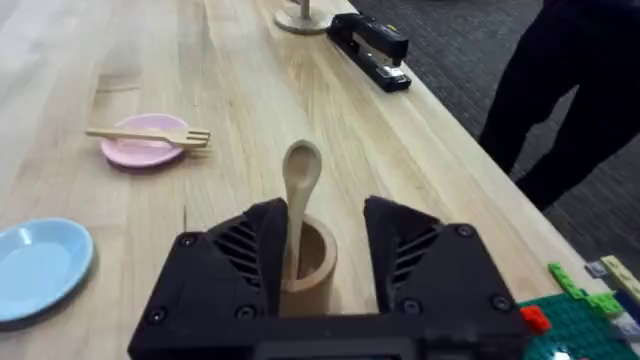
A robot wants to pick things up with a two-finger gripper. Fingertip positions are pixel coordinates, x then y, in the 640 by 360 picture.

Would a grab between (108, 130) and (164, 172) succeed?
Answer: Yes

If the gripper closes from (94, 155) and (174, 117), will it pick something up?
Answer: Yes

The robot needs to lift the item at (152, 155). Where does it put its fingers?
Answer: [[114, 173], [191, 125]]

